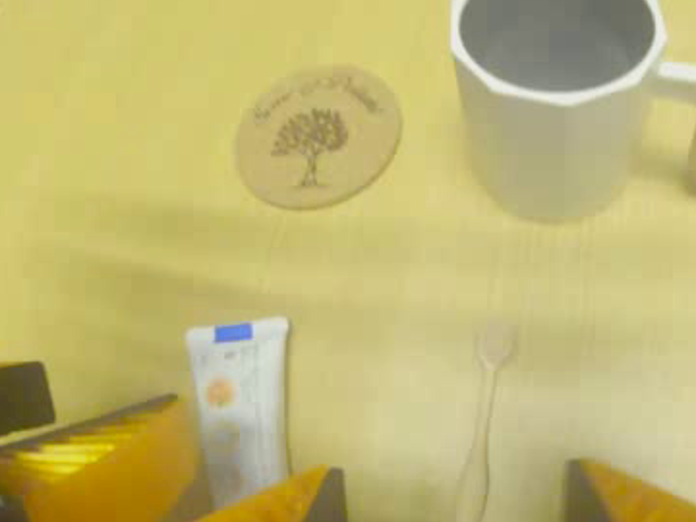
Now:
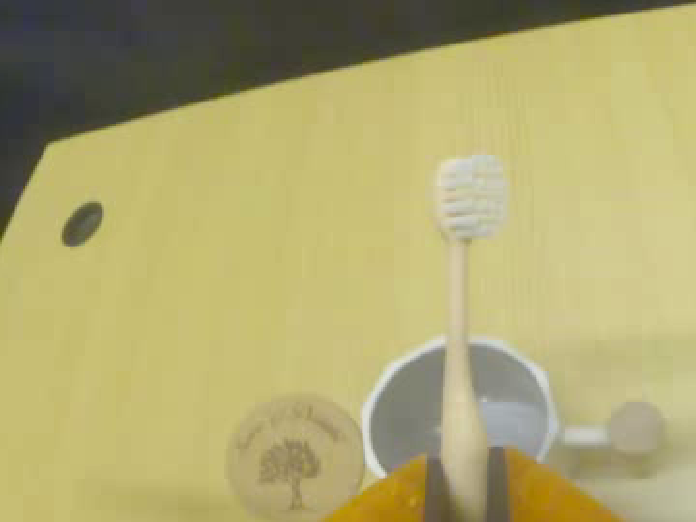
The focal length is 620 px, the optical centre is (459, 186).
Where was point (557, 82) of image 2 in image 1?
out of view
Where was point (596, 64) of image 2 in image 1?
out of view
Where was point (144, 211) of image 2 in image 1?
out of view
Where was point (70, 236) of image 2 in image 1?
out of view
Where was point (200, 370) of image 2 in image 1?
[230, 52]
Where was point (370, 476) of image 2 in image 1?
[397, 160]
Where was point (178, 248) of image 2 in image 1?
out of view
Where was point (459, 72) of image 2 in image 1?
out of view
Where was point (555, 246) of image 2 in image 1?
out of view
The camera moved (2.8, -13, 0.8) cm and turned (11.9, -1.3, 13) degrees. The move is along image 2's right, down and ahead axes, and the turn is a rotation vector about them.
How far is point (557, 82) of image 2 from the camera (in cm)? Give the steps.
In image 1: out of view, so can't triangulate
Depth by eye ≈ 50.7 cm
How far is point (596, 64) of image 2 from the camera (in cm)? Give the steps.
In image 1: out of view, so can't triangulate
Depth by eye ≈ 51.1 cm
